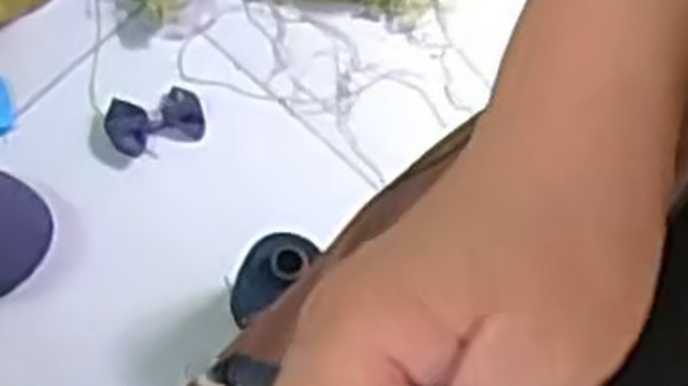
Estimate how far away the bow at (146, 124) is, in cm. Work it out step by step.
Endpoints: (103, 132), (204, 111)
Real size ≈ 7.7 cm
Size in pixels = √((204 − 103)² + (132 − 111)²) = 103 px
Focal length ≈ 1220 px
Depth = focal length × real size ÷ size in pixels = 1220 × 7.7 ÷ 103 = 91.2 cm
